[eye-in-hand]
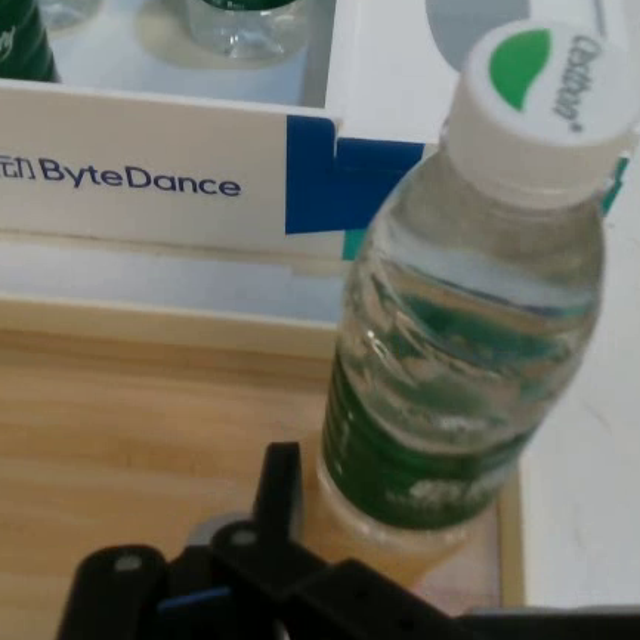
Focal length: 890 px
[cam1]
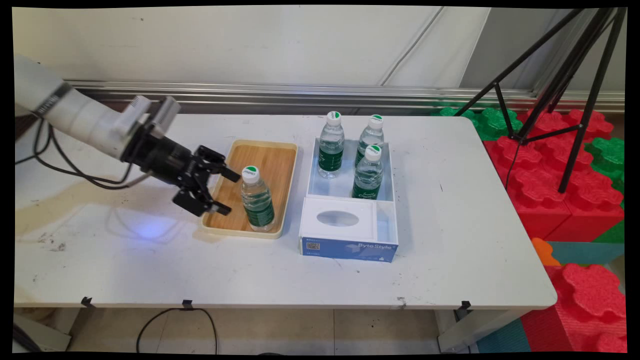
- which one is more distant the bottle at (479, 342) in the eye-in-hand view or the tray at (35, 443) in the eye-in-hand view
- the tray
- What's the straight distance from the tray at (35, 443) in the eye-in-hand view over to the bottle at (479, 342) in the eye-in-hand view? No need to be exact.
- 188 mm
